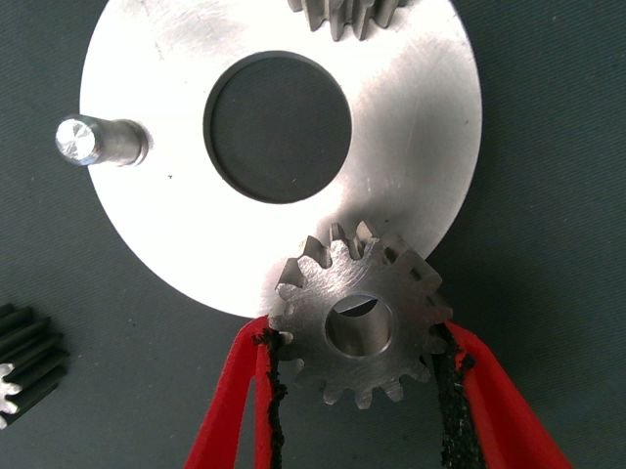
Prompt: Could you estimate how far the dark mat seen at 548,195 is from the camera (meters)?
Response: It's roughly 0.134 meters from the lens.

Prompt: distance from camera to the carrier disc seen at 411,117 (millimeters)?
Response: 124 millimeters or so.

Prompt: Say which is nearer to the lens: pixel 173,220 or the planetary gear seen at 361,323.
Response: The planetary gear seen at 361,323.

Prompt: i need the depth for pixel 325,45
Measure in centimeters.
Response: The camera is 12.0 centimeters from pixel 325,45.

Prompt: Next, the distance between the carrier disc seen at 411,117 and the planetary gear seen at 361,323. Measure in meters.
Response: I get 0.069 meters.

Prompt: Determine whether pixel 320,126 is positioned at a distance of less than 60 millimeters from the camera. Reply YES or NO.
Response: NO.

